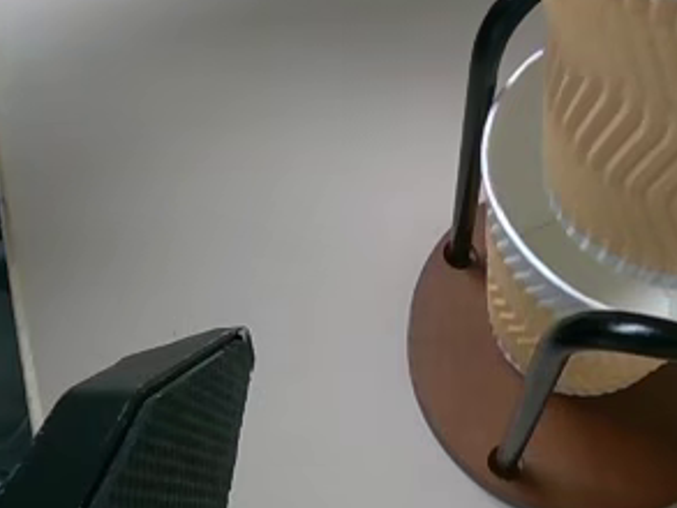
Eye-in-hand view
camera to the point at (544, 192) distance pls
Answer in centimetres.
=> ~19.4 cm
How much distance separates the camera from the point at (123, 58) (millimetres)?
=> ~327 mm
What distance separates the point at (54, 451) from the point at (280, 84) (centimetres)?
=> ~25.5 cm
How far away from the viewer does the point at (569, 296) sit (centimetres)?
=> ~18.1 cm
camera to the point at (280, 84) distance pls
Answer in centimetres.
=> ~31.8 cm
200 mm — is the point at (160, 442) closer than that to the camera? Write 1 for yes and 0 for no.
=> 1
